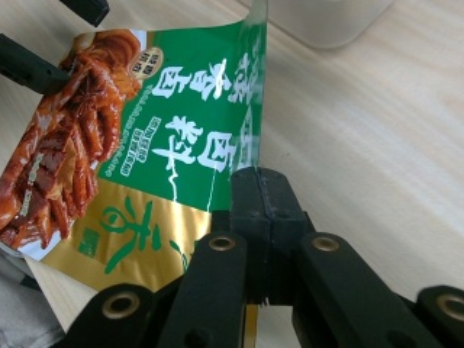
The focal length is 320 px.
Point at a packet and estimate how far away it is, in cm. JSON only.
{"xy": [139, 138], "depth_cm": 19.4}
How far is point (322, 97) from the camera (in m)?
0.183
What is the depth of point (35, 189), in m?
0.203
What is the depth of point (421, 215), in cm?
15.3
